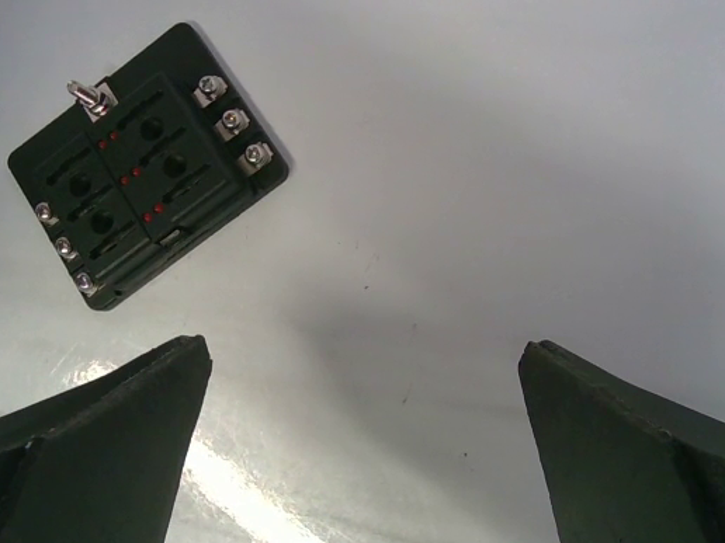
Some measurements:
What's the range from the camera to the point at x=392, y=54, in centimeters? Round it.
Roughly 19 cm.
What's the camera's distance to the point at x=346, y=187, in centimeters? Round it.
Roughly 19 cm.
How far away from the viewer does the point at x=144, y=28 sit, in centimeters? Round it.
Roughly 21 cm.
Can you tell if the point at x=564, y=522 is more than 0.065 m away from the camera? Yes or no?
Yes.
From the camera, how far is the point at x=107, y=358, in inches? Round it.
Roughly 8 in.
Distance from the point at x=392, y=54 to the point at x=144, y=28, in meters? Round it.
Roughly 0.09 m.
